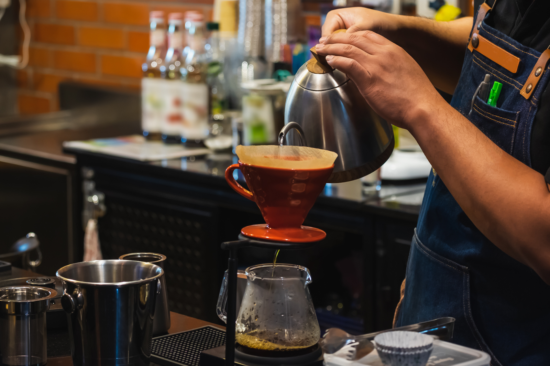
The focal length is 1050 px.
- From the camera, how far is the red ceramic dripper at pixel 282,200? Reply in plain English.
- The range from the camera to the red ceramic dripper at pixel 282,200 is 1.24 metres.
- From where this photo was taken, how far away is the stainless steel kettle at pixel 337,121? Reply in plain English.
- The depth at the stainless steel kettle at pixel 337,121 is 1.43 metres.
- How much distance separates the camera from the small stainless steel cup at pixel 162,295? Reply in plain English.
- Seen from the camera, the small stainless steel cup at pixel 162,295 lies at a depth of 1.40 metres.
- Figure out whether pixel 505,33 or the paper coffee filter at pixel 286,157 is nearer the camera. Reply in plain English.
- In the depth comparison of the paper coffee filter at pixel 286,157 and pixel 505,33, the closer one is the paper coffee filter at pixel 286,157.
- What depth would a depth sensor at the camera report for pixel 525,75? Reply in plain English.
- The estimated depth of pixel 525,75 from the camera is 1.39 metres.
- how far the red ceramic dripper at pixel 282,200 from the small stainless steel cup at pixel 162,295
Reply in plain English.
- The straight-line distance between the red ceramic dripper at pixel 282,200 and the small stainless steel cup at pixel 162,295 is 0.26 metres.
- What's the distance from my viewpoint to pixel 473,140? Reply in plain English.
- The distance between the lens and pixel 473,140 is 1.31 metres.
